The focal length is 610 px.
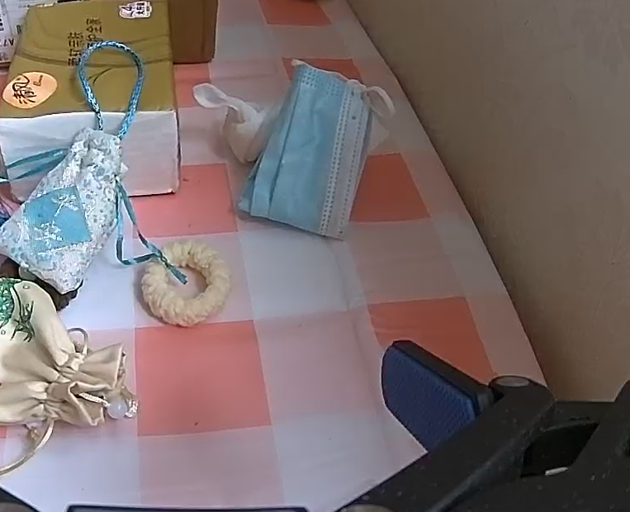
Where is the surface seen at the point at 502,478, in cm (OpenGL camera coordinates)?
(2.6, -3.0, -7.6)

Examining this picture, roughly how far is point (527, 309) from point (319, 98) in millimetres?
159

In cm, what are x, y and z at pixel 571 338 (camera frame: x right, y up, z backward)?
(13.0, -4.3, -28.7)

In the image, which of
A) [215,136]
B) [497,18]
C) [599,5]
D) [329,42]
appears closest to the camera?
[599,5]

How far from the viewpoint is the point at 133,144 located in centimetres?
30.0

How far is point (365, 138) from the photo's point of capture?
31.2 cm

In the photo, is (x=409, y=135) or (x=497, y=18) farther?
(x=409, y=135)

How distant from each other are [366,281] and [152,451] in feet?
0.445

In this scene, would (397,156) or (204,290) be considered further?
(397,156)

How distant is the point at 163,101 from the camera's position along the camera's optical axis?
0.968 ft

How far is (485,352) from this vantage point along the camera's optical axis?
0.293 metres

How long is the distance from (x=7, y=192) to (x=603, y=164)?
0.316 meters

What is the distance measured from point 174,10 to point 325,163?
16.8 cm

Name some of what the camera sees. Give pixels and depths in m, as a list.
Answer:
- cream scrunchie [188,282]: 0.292 m
- cream bamboo-print pouch [27,360]: 0.227 m
- blue-white drawstring pouch [64,211]: 0.265 m

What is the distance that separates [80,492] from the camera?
218mm

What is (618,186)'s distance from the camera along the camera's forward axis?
251 millimetres

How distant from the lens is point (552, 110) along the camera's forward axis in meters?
0.289

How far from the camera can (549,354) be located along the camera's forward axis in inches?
12.01
